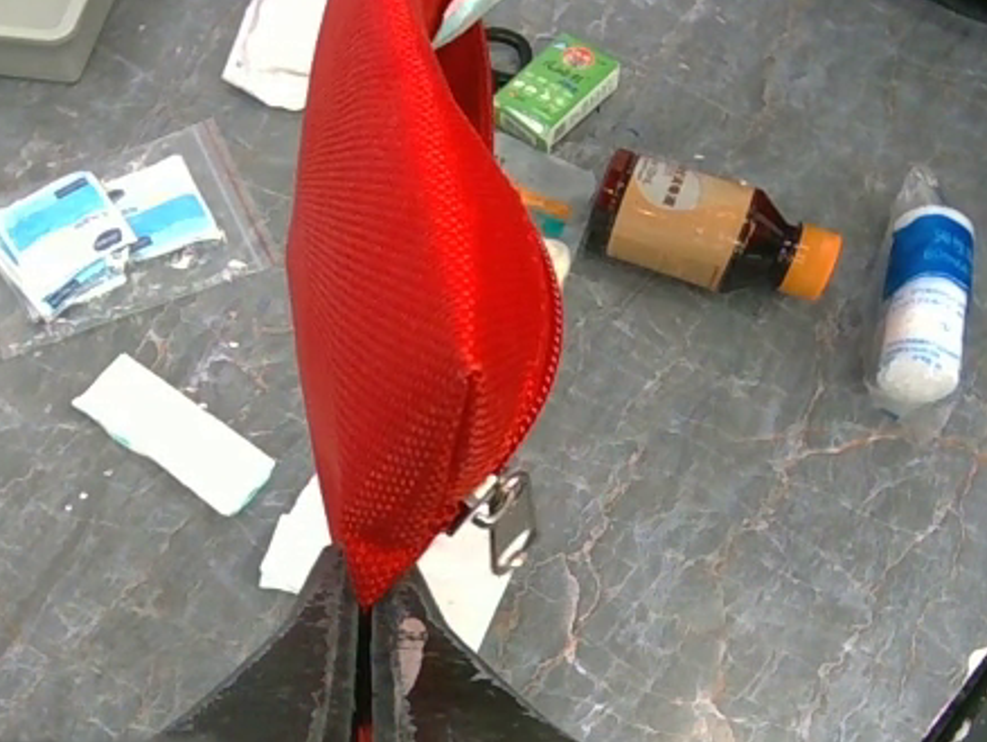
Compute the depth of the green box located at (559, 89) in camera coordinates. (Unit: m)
0.451 meters
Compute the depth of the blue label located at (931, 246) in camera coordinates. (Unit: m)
0.392 meters
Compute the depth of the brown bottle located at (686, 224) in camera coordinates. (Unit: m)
0.391 meters
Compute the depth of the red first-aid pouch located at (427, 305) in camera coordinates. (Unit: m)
0.102 meters
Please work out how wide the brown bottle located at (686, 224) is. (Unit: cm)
4.4 centimeters
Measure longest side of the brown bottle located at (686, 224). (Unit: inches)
3.8 inches
